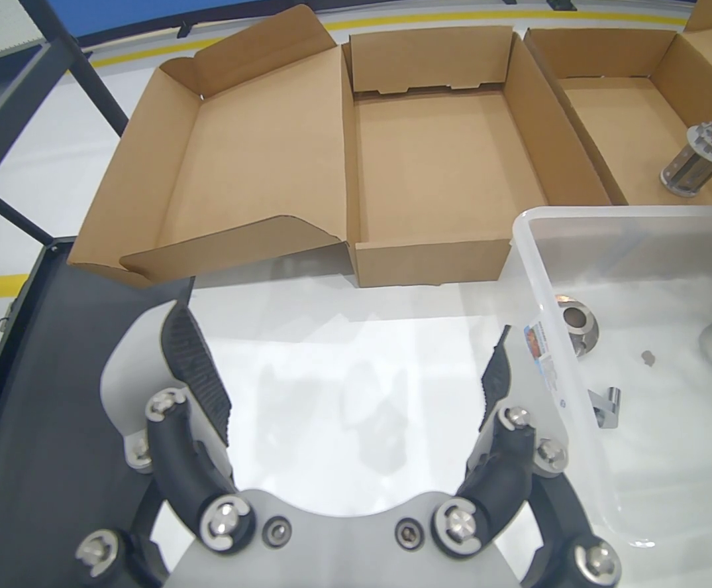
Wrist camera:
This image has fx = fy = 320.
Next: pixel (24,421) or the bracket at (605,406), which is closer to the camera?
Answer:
bracket at (605,406)
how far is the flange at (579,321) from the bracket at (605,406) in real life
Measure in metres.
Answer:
0.069
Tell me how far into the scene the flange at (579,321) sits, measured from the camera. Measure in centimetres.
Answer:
27.4
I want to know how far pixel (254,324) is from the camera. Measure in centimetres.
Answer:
29.1
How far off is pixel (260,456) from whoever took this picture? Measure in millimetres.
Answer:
239
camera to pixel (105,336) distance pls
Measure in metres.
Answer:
0.423
